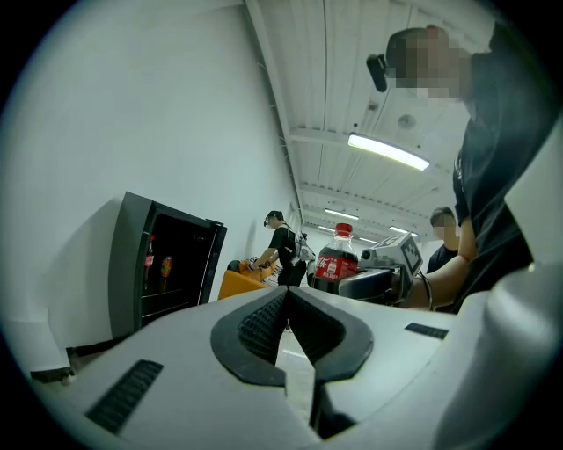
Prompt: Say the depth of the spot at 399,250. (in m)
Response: 0.173 m

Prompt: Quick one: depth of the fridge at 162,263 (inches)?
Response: 21.7 in

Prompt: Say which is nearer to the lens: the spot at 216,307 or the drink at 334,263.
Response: the spot at 216,307

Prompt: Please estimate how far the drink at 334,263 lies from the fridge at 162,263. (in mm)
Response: 826 mm

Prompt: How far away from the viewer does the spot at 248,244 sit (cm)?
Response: 194.9 cm

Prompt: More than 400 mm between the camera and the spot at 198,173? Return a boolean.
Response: true

